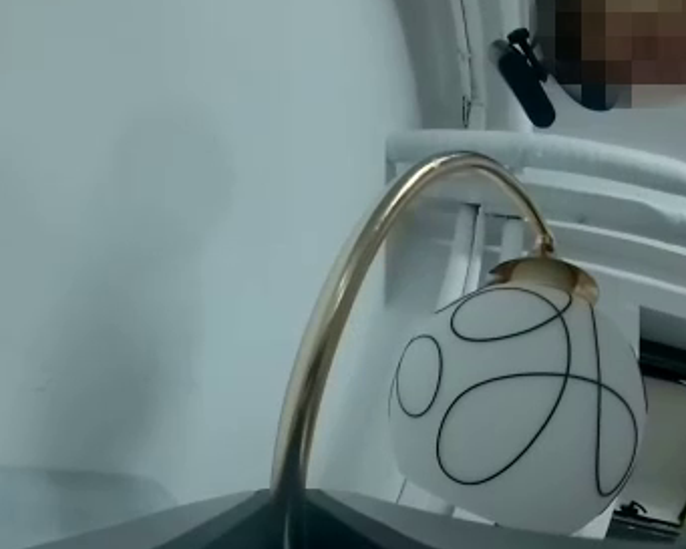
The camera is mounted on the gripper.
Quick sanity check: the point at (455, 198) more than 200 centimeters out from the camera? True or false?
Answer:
false
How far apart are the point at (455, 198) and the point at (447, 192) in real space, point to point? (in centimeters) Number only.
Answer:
4.2
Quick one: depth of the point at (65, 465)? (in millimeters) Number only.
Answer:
240
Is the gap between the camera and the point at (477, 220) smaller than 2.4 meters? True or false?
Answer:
true
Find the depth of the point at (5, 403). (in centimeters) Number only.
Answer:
18.5
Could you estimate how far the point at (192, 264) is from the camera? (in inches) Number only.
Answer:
17.5
